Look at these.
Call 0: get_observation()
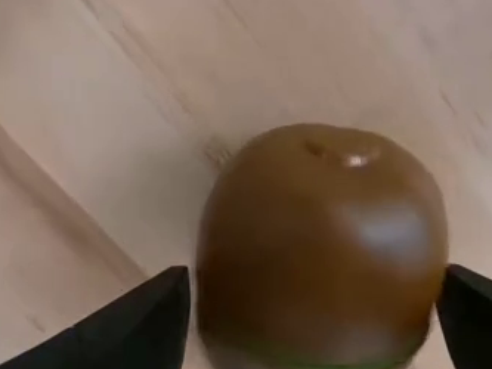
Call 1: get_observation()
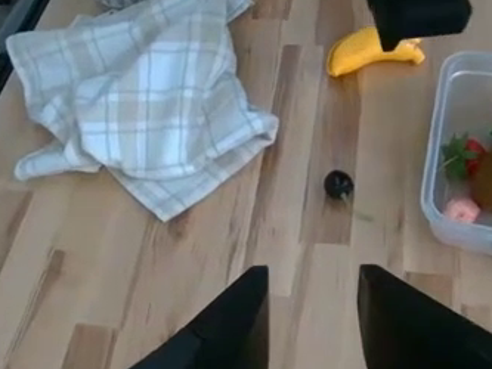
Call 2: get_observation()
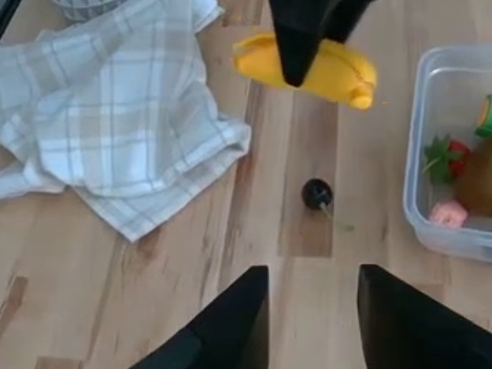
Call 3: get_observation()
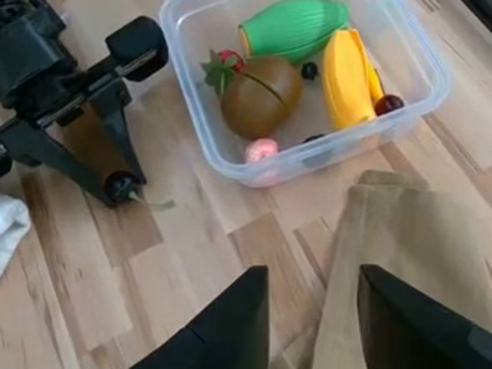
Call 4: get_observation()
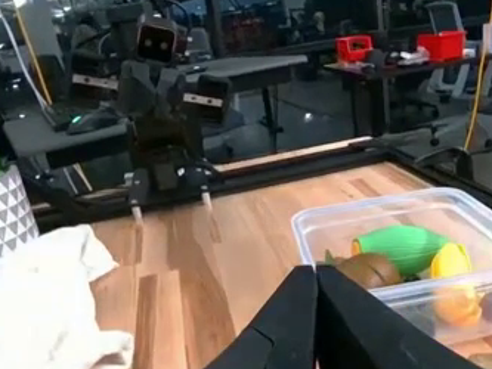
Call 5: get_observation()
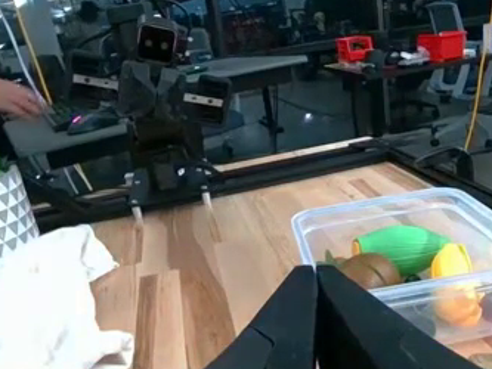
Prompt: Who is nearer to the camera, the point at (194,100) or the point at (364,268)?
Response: the point at (364,268)

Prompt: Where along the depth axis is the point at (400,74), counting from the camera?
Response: about 2.409m

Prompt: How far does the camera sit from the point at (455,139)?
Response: about 3.519m

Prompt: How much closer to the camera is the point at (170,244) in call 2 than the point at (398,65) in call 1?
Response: 0.082m

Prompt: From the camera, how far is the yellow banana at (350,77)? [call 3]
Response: about 0.355m

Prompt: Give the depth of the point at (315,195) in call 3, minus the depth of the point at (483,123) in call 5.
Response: -3.359m

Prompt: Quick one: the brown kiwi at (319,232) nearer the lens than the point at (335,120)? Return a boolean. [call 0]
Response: true

